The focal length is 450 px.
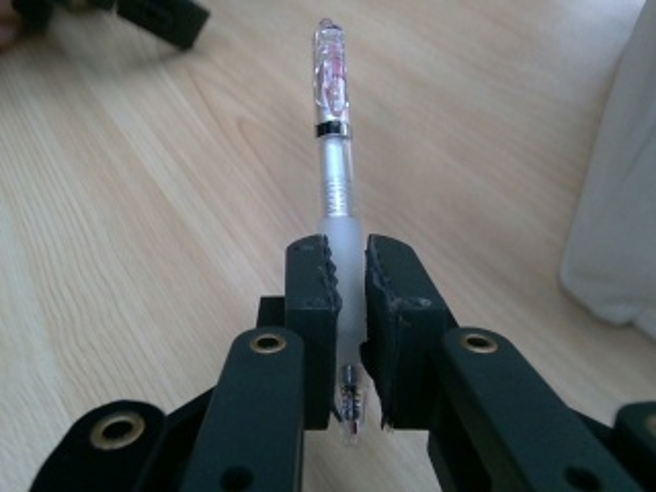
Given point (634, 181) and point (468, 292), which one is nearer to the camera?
point (634, 181)

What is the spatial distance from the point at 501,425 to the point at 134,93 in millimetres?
217

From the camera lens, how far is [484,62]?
0.716 ft

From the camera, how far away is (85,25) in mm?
252

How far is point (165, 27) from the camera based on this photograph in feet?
0.697

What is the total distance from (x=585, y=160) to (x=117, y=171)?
0.613 feet

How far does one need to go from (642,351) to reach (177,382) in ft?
0.444

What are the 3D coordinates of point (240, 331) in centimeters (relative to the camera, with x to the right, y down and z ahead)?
(-2.7, 2.6, 13.8)

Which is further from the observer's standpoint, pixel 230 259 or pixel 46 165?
pixel 46 165

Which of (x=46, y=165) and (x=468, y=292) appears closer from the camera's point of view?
(x=468, y=292)

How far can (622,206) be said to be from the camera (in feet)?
0.355

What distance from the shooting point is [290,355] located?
0.067 meters

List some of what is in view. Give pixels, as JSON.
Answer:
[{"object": "clear pen", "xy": [333, 113]}]

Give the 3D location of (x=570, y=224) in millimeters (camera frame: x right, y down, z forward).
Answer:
(83, -7, 155)

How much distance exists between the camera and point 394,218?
163 mm

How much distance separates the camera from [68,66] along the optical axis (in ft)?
0.744

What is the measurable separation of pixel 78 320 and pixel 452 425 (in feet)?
0.401

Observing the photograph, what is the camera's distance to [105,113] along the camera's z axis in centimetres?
20.2
